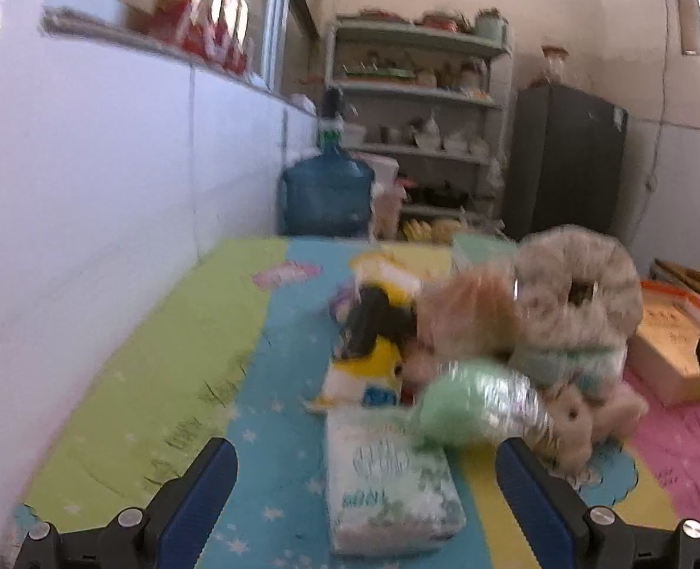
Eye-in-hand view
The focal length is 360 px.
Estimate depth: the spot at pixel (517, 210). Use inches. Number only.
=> 78.6
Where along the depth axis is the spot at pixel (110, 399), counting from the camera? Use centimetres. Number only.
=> 19.8
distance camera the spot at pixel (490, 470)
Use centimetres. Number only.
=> 16.1
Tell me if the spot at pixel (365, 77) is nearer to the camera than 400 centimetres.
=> Yep.
